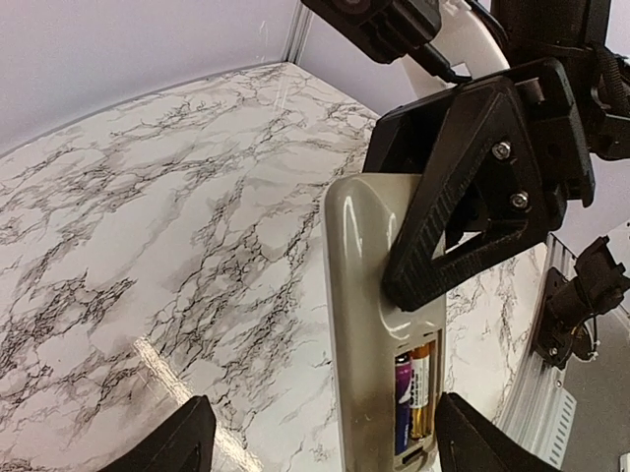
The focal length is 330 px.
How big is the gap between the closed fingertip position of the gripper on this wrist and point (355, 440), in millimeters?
21

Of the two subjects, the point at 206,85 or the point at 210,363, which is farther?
the point at 206,85

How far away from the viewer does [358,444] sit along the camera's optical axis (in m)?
0.102

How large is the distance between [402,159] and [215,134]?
40.7 cm

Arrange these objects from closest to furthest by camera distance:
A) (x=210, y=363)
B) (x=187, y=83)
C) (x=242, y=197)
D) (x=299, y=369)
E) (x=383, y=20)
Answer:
(x=383, y=20)
(x=210, y=363)
(x=299, y=369)
(x=242, y=197)
(x=187, y=83)

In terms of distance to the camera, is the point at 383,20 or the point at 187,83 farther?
the point at 187,83

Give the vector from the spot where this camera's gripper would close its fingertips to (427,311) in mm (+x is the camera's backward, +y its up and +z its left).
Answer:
(-14, 30, -35)

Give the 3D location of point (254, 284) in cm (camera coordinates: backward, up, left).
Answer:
(-33.0, -4.2, 6.7)

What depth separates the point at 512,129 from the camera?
98 mm

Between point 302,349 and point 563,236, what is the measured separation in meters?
0.587

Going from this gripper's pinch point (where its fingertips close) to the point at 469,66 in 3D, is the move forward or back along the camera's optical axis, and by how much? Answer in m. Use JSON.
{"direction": "forward", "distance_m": 0.025}

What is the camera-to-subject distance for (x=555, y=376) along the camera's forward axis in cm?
35.6

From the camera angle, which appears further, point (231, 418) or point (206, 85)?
point (206, 85)

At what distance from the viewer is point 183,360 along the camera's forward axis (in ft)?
0.860

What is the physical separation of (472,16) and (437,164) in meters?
0.072

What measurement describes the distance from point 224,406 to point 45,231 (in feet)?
0.913

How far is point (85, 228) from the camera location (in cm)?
30.7

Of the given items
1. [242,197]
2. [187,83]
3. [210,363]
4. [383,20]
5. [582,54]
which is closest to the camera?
[383,20]

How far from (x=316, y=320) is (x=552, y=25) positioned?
30.7 centimetres

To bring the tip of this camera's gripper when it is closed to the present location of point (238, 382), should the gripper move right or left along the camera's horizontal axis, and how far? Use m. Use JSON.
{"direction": "left", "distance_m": 0.073}

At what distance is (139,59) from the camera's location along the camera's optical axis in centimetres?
45.8

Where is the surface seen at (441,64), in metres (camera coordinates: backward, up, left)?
(-0.118, 0.074, -0.050)

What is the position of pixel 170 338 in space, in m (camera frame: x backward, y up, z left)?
(-0.271, -0.086, 0.136)

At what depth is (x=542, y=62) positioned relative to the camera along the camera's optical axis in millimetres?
94

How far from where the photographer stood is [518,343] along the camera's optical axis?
0.375 m

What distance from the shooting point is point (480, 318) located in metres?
0.385
